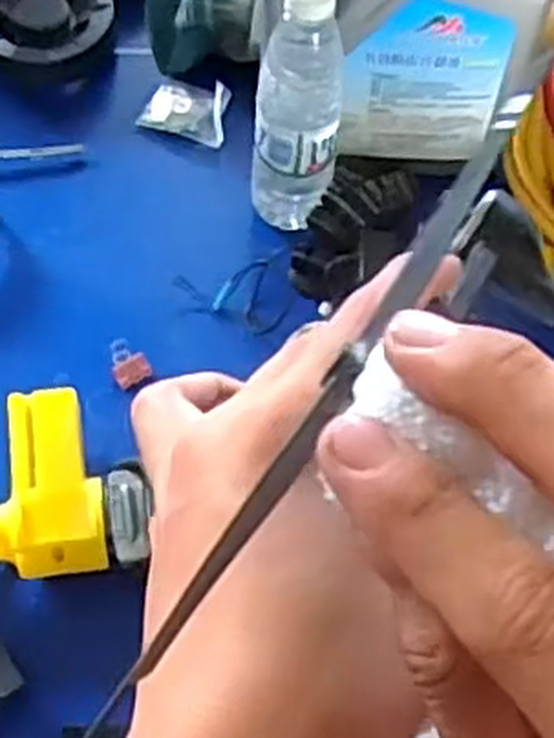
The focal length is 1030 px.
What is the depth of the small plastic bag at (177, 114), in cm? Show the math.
Opposite edges: (135, 121), (222, 121)
True size ~ 7.4 cm
Size in pixels = 222 - 135 = 87 px
Distance from the camera = focal length * true size / size in pixels = 1030 * 7.4 / 87 = 87.6 cm
